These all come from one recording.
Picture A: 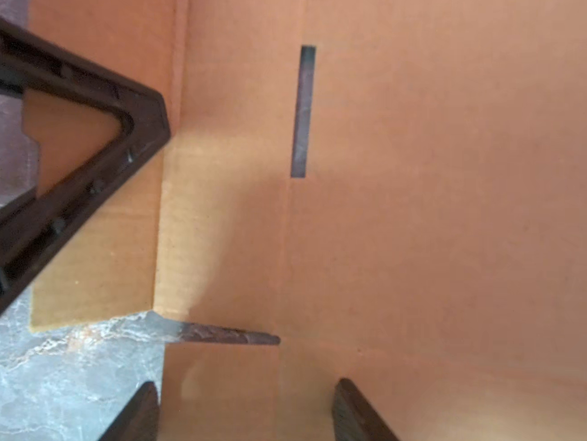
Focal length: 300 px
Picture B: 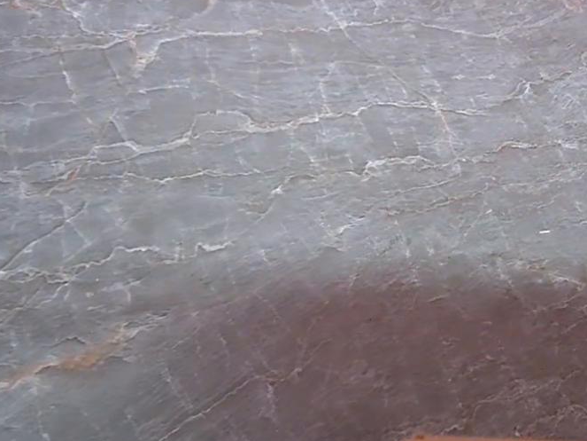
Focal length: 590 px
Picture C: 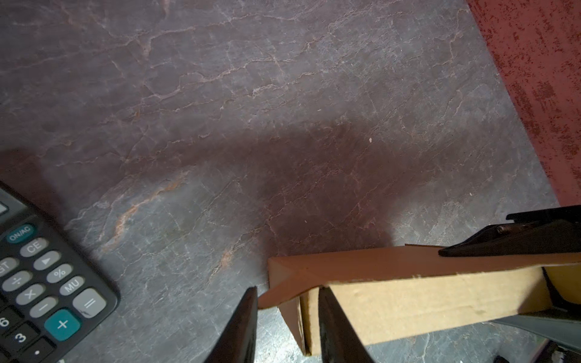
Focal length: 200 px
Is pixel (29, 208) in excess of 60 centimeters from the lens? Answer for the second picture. No.
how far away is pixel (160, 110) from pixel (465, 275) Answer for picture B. 17.9 centimeters.
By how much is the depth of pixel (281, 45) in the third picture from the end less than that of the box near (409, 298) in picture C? 2.2 centimeters.
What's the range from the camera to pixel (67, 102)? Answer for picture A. 7.3 centimeters.
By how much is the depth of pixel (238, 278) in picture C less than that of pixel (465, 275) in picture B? 5.0 centimeters.
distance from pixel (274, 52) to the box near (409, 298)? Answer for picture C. 32.6 centimeters.
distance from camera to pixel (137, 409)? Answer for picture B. 25.0 centimeters.
